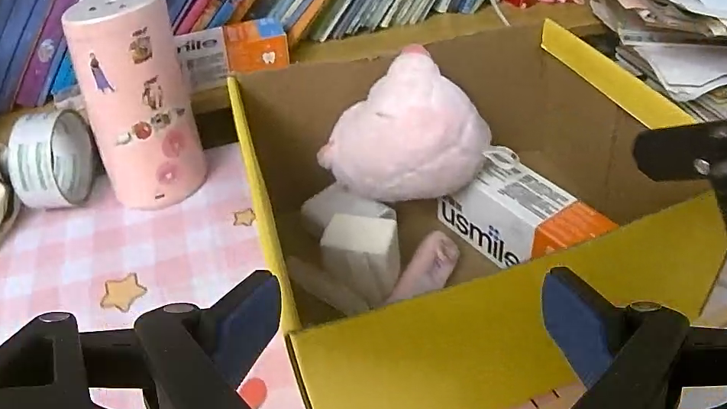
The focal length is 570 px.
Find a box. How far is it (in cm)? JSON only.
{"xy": [489, 348], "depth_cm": 23.9}
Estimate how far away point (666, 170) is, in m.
0.174
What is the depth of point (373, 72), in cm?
39.6
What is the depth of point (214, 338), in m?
0.101
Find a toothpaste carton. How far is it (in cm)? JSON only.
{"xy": [519, 214], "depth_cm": 33.7}
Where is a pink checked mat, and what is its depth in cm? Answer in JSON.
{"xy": [30, 287], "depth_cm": 35.3}
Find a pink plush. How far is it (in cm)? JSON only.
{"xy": [408, 137], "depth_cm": 32.1}
